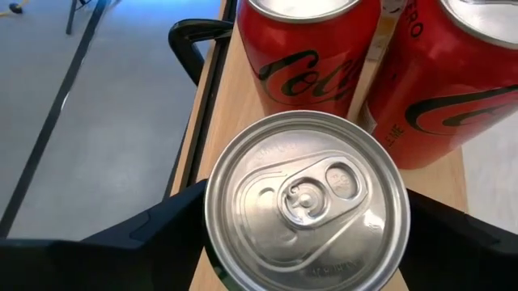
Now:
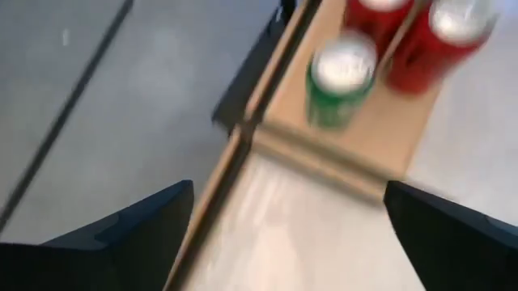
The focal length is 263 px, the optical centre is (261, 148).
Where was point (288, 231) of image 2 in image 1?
out of view
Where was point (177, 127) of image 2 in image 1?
hidden
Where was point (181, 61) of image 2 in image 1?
[116, 151]
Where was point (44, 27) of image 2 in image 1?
out of view
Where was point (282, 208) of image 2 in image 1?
out of view
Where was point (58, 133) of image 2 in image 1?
out of view
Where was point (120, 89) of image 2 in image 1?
[48, 204]
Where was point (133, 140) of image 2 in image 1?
hidden
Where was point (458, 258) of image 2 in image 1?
on the gripper
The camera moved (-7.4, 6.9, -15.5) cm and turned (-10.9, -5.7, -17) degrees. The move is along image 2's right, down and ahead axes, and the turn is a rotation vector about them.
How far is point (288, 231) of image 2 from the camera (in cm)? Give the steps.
Match in image 1: out of view, so can't triangulate
Estimated depth ≈ 36.2 cm
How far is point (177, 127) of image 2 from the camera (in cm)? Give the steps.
Match in image 1: hidden, so can't triangulate
Estimated depth ≈ 132.3 cm
